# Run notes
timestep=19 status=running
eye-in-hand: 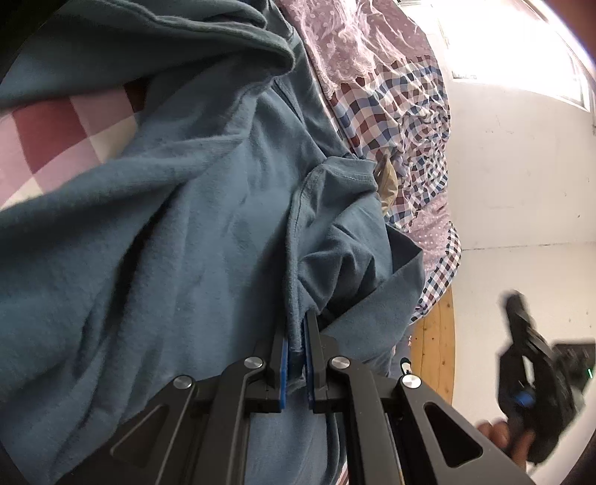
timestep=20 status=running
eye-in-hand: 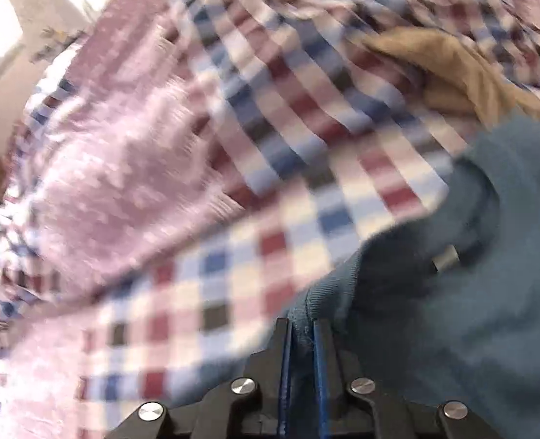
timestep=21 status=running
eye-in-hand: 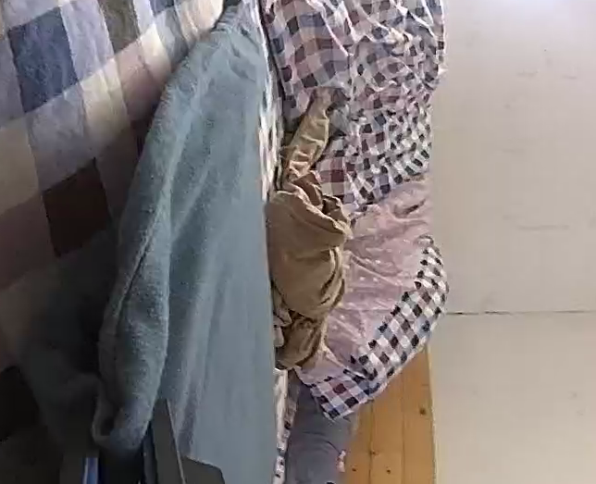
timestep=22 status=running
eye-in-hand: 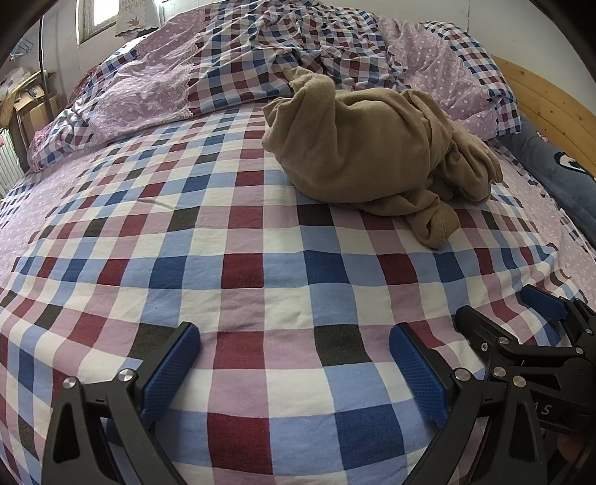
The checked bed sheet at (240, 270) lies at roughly one hundred thirty-two millimetres from the camera.
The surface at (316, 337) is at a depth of one hundred five millimetres.
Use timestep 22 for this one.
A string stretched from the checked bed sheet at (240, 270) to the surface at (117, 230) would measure one hundred twenty-four millimetres.
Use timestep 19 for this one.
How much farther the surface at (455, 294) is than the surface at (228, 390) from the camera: one thousand one hundred five millimetres.
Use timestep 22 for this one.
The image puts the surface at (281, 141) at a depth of one hundred forty-three millimetres.
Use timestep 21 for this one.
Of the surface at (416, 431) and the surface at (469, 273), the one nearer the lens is the surface at (416, 431).
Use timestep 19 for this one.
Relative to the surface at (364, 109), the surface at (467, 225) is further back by eight hundred fourteen millimetres.
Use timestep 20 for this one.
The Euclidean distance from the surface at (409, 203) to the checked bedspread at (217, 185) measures one hundred sixty-five millimetres.
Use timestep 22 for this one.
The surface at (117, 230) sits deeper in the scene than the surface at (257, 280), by twenty-eight millimetres.
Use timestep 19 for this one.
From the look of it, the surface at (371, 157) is four hundred forty-four millimetres from the camera.
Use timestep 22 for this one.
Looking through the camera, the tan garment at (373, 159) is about one hundred forty-three millimetres away.
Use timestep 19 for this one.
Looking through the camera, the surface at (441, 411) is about forty-four millimetres away.
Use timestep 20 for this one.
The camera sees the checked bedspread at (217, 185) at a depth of two hundred seventy millimetres.
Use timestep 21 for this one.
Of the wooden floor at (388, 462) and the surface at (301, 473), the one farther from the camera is the wooden floor at (388, 462).
